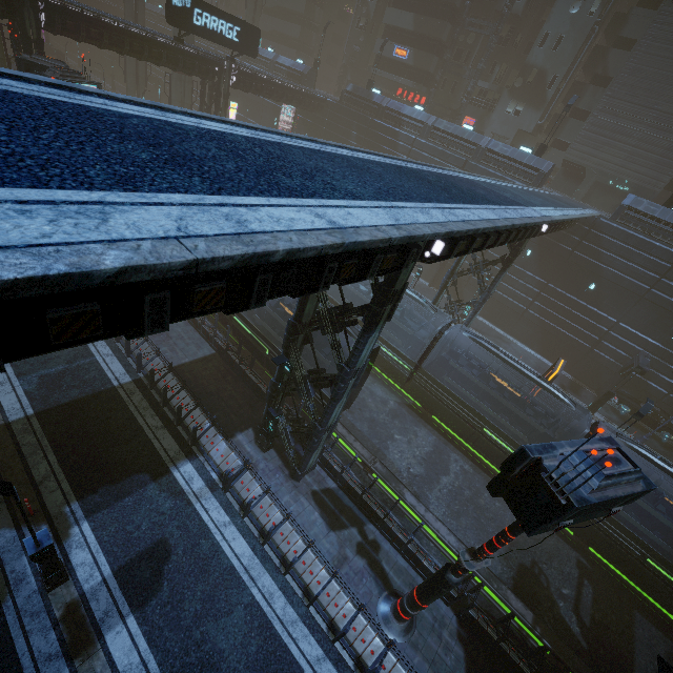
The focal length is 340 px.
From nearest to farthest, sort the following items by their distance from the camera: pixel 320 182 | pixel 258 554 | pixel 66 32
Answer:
pixel 320 182
pixel 258 554
pixel 66 32

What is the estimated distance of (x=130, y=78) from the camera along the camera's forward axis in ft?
137

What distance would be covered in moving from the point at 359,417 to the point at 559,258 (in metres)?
23.0

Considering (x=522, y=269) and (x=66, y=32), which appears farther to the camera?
(x=522, y=269)

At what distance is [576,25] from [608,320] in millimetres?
29763

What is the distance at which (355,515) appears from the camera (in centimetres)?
1394

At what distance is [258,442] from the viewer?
14836 millimetres

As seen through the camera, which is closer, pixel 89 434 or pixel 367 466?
pixel 89 434

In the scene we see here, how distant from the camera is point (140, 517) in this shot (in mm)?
11469

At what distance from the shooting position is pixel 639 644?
14672 millimetres

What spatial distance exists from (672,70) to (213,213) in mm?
45443

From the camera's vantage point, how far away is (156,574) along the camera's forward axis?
34.2 ft

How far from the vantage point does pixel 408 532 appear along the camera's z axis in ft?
46.1

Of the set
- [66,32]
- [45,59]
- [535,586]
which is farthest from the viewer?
[66,32]

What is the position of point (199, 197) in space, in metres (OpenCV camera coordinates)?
(-1.28, -1.30, 3.14)

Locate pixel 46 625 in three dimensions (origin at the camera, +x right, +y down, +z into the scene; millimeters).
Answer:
(-7695, 7667, 8938)

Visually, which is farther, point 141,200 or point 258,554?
point 258,554

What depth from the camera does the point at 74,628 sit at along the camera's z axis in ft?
29.6

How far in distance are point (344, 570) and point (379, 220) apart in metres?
12.6

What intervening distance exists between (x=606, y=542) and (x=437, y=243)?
17.4m

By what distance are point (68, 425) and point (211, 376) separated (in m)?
5.92

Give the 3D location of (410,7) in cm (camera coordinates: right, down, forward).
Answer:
(874, -3876, 3969)

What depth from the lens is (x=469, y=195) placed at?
974 cm
